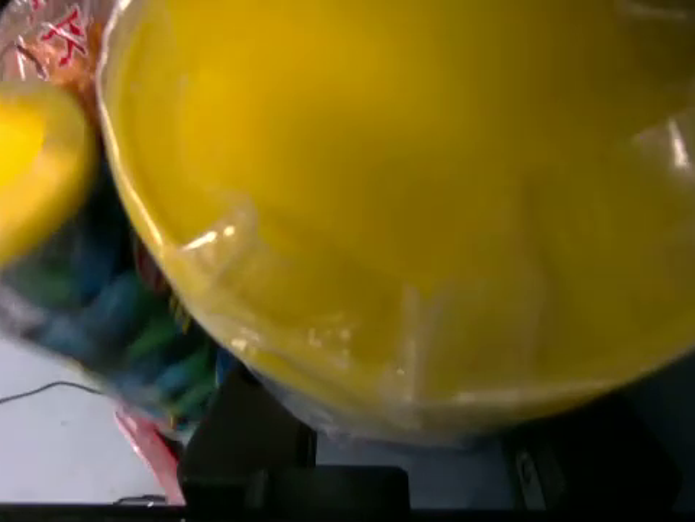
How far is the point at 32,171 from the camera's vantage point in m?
0.111

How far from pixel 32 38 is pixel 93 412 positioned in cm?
110.1

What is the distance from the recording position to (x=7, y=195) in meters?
0.106

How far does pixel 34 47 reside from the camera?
1.206 feet

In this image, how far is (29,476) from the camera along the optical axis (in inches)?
46.69

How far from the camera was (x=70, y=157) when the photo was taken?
0.380 feet

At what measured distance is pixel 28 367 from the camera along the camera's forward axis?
1.293 meters

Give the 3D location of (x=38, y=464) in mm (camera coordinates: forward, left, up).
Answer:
(1194, 765, -504)

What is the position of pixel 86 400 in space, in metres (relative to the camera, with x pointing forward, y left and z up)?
(1.245, 0.676, -0.362)

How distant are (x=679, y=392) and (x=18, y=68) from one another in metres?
0.521

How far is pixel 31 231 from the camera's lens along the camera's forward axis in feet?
0.345

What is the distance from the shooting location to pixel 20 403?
126.4cm

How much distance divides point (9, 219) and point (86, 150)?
0.085 feet

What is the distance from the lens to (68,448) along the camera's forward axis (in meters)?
1.201

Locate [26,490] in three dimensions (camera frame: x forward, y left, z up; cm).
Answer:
(117.6, 78.0, -55.9)
